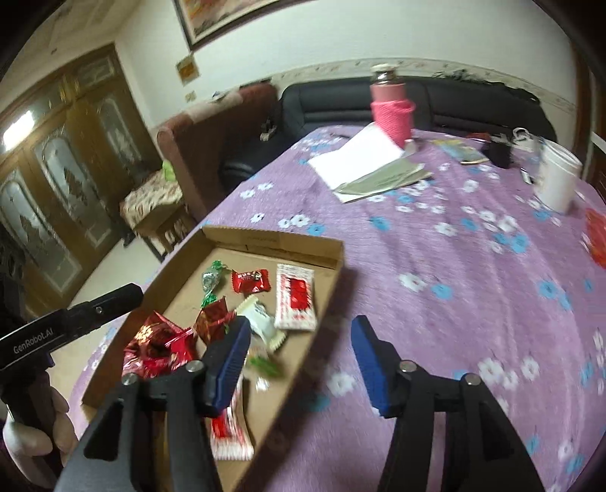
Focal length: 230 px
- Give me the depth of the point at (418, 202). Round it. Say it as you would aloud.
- Twenty-nine centimetres
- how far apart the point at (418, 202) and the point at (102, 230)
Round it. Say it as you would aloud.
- Three hundred twenty-six centimetres
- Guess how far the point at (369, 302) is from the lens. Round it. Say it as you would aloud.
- Twenty-one centimetres
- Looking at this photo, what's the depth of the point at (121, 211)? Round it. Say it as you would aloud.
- One hundred ninety-seven centimetres
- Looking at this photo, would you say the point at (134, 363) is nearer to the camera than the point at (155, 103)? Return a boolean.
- True
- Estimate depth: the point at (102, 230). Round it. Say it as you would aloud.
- Two hundred fourteen centimetres
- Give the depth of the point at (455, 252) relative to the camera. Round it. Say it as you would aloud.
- Twenty-two centimetres
